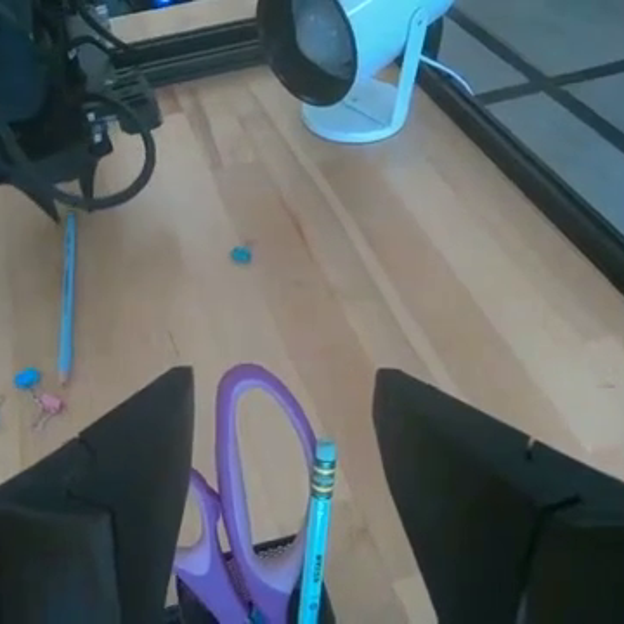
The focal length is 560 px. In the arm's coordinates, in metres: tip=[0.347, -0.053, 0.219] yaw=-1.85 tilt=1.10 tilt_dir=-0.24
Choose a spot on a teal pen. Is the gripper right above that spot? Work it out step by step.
Teal pen: pixel (325, 467)
Spot straight below the gripper: (289, 593)
Offset right in the picture ≈ 0.015 m
Offset up in the picture ≈ 0.031 m
Picture right, in the arm's axes = (cos(yaw), sin(yaw)) = (cos(-1.85), sin(-1.85)) = (-0.276, -0.961)
Picture up, in the arm's axes = (-sin(yaw), cos(yaw)) = (0.961, -0.276)
Move = offset right × picture right + offset up × picture up = 0.015 × (-0.276, -0.961) + 0.031 × (0.961, -0.276) = (0.026, -0.023) m
Goal = tip + move = (0.347, -0.053) + (0.026, -0.023) = (0.373, -0.076) m
Length of the move = √(0.026² + (-0.023)²) = 0.035 m
Lined up (within 0.02 m)? 0.035 ≥ 0.02, so no
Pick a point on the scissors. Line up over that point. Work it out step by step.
Scissors: pixel (247, 598)
Spot straight below the gripper: (289, 593)
Offset right in the picture ≈ -0.016 m
Offset up in the picture ≈ 0.001 m
Picture right, in the arm's axes = (cos(yaw), sin(yaw)) = (cos(-1.85), sin(-1.85)) = (-0.276, -0.961)
Picture up, in the arm's axes = (-sin(yaw), cos(yaw)) = (0.961, -0.276)
Move = offset right × picture right + offset up × picture up = -0.016 × (-0.276, -0.961) + 0.001 × (0.961, -0.276) = (0.005, 0.015) m
Goal = tip + move = (0.347, -0.053) + (0.005, 0.015) = (0.352, -0.038) m
Length of the move = √(0.005² + 0.015²) = 0.016 m
Lined up to begin with (within 0.02 m)? 0.016 < 0.02, so yes
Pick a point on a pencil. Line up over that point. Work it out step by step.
Pencil: pixel (70, 240)
Spot straight below the gripper: (289, 593)
Offset right in the picture ≈ -0.166 m
Offset up in the picture ≈ 0.302 m
Picture right, in the arm's axes = (cos(yaw), sin(yaw)) = (cos(-1.85), sin(-1.85)) = (-0.276, -0.961)
Picture up, in the arm's axes = (-sin(yaw), cos(yaw)) = (0.961, -0.276)
Move = offset right × picture right + offset up × picture up = -0.166 × (-0.276, -0.961) + 0.302 × (0.961, -0.276) = (0.336, 0.076) m
Goal = tip + move = (0.347, -0.053) + (0.336, 0.076) = (0.683, 0.023) m
Length of the move = √(0.336² + 0.076²) = 0.344 m
Lined up to begin with (within 0.02 m)? 0.344 ≥ 0.02, so no
